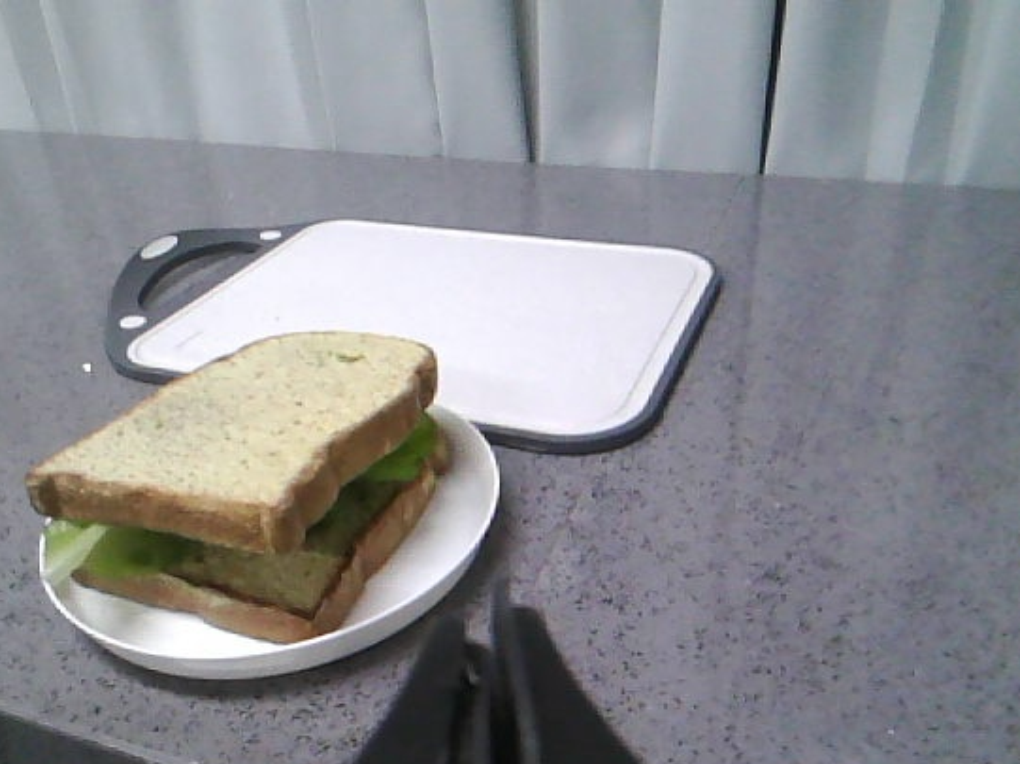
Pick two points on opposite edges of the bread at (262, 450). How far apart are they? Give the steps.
True size ≈ 13.6 cm
Opposite edges: (118, 523), (437, 364)
Size in pixels = sqrt((437 - 118)^2 + (523 - 364)^2) = 356 px
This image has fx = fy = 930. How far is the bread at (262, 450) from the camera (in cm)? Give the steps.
Distance = focal length * true size / size in pixels = 930 * 13.6 / 356 = 35.5 cm
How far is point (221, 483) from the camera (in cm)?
30.7
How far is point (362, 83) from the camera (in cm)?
84.2
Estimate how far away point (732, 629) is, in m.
0.331
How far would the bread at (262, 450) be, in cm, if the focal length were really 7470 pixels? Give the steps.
Distance = focal length * true size / size in pixels = 7470 * 13.6 / 356 = 285.4 cm
